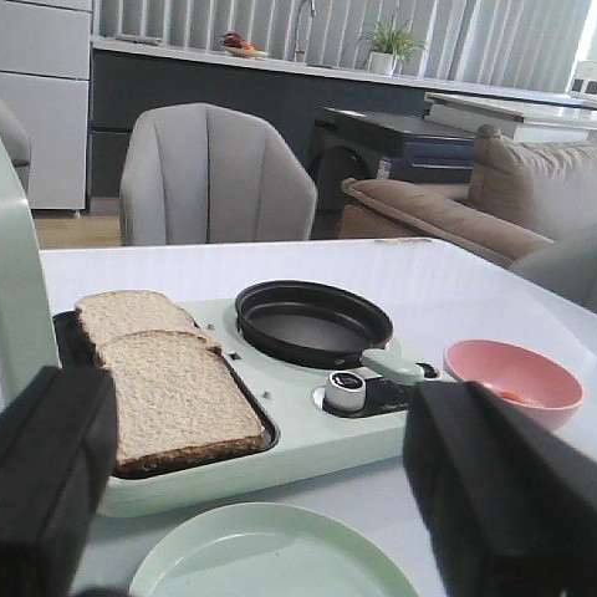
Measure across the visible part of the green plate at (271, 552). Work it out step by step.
True span ≈ 15.6 cm
Edges: (151, 549), (382, 549)
Span in pixels = 382 - 151 = 231 px
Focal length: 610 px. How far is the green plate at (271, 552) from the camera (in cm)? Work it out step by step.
Distance = focal length * true span / span in pixels = 610 * 15.6 / 231 = 41.2 cm
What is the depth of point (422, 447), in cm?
10.1
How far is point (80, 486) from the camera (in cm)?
8.7
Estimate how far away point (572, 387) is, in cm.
61.6
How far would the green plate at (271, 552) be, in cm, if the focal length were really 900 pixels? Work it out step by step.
Distance = focal length * true span / span in pixels = 900 * 15.6 / 231 = 60.8 cm
